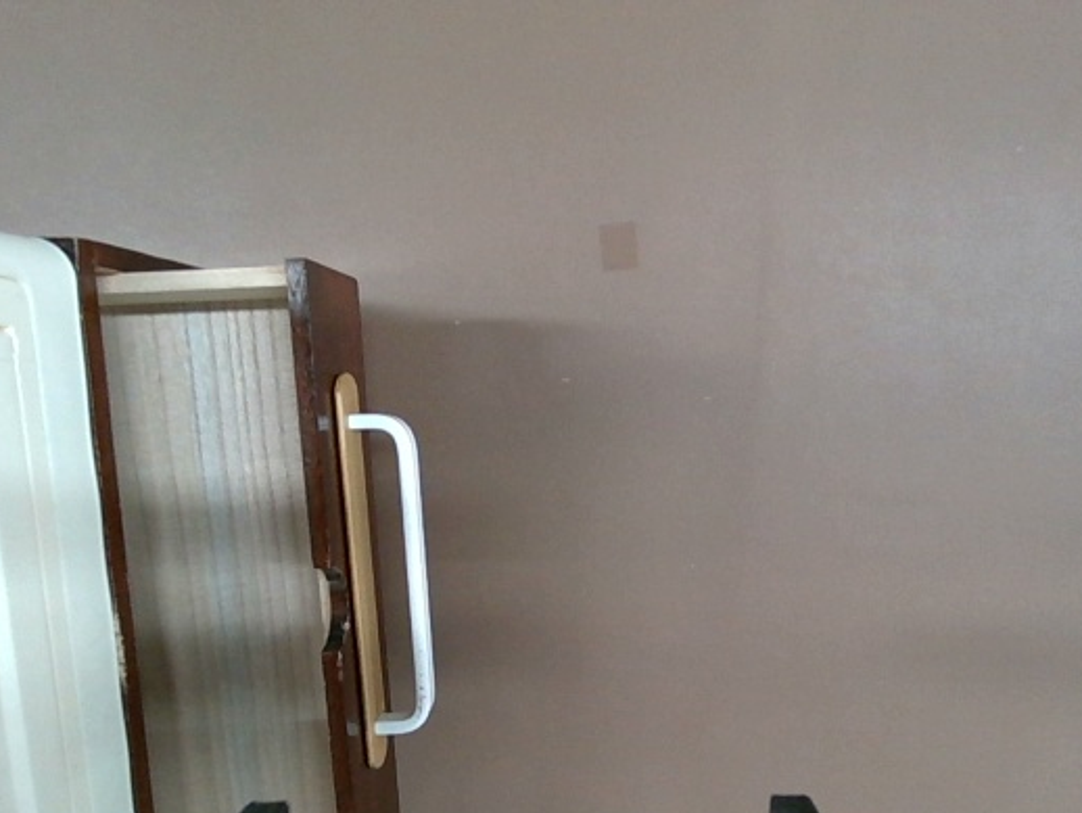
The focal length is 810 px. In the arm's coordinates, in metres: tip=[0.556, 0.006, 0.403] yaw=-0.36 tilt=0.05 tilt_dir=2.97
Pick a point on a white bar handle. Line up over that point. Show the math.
White bar handle: pixel (391, 722)
Spot straight below the gripper: (591, 487)
Gap right in the image ≈ -0.102 m
Gap up in the image ≈ -0.104 m
Image right, in the arm's axes = (cos(yaw), sin(yaw)) = (cos(-0.36), sin(-0.36)) = (0.936, -0.352)
Image up, in the arm's axes = (-sin(yaw), cos(yaw)) = (0.352, 0.936)
Move = gap right · image right + gap up · image up = -0.102 · (0.936, -0.352) + (-0.104) · (0.352, 0.936) = (-0.132, -0.061) m
New position = tip + move = (0.556, 0.006) + (-0.132, -0.061) = (0.424, -0.055) m
Length of the move = √((-0.132)² + (-0.061)²) = 0.145 m
Lined up before moving (within 0.02 m)? 0.145 ≥ 0.02, so no
